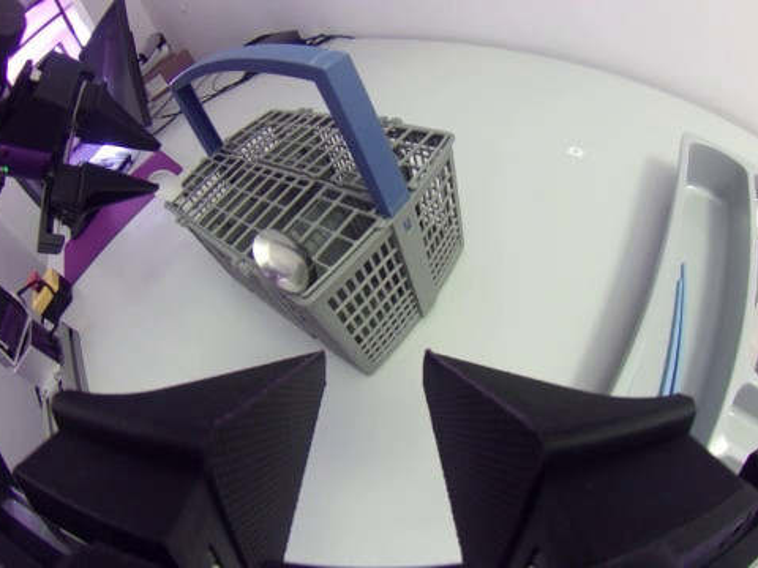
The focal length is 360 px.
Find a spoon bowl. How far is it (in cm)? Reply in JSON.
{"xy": [277, 259], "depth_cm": 16.9}
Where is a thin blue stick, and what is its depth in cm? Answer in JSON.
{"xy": [676, 322], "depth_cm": 20.8}
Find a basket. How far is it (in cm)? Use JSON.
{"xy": [322, 221], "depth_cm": 20.6}
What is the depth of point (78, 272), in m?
0.521
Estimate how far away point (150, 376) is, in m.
0.324
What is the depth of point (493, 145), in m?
0.392
